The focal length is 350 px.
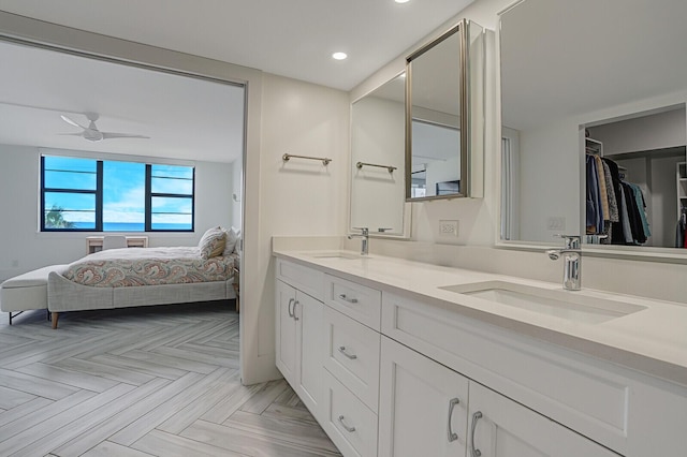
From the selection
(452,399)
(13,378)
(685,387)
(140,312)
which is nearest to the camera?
(685,387)

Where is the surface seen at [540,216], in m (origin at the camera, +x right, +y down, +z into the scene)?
(0.77, -0.05, 1.36)

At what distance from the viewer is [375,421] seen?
1.25 metres

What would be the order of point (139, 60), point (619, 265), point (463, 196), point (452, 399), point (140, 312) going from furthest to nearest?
point (140, 312), point (139, 60), point (463, 196), point (619, 265), point (452, 399)

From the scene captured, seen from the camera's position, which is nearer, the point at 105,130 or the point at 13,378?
the point at 13,378

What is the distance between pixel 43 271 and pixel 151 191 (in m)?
3.27

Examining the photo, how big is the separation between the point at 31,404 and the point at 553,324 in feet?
9.09

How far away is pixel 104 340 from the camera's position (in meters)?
3.15

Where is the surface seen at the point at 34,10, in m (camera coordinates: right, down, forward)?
(-1.51, -1.07, 1.69)

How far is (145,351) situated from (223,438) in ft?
5.17

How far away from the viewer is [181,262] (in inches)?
160

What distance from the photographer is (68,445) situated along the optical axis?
169 cm

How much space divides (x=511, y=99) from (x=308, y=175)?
145 centimetres

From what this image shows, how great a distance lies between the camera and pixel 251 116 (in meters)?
2.33

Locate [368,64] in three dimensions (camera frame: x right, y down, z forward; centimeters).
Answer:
(16, -105, 223)

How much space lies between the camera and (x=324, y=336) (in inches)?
64.8

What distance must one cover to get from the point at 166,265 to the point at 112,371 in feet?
5.24

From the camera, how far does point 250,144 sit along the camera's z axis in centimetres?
233

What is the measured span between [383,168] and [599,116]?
50.8 inches

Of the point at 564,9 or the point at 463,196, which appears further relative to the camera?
the point at 463,196

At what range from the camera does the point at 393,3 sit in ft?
5.28

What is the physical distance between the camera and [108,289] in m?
3.69

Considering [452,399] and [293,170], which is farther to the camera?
[293,170]
